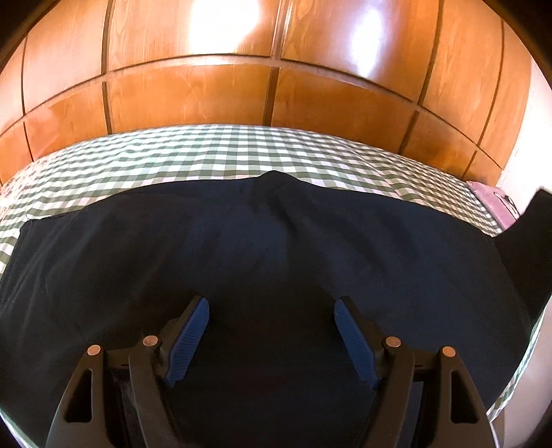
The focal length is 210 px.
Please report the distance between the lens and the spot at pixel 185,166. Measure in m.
0.251 meters
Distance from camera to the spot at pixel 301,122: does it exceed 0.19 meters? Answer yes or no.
Yes
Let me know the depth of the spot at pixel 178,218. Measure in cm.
14.4 centimeters
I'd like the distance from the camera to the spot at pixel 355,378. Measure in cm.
8.9 centimeters
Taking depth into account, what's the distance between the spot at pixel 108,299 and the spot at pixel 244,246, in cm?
9.6 centimeters
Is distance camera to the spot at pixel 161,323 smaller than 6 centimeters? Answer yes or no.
No
